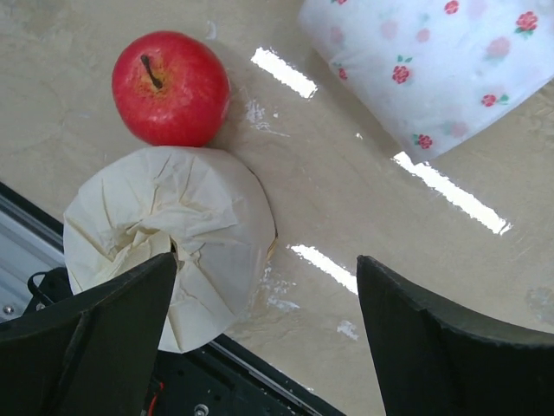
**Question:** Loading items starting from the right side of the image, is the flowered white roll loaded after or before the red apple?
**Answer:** Before.

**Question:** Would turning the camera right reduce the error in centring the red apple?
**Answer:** No.

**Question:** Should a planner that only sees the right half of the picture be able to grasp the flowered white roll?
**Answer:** Yes.

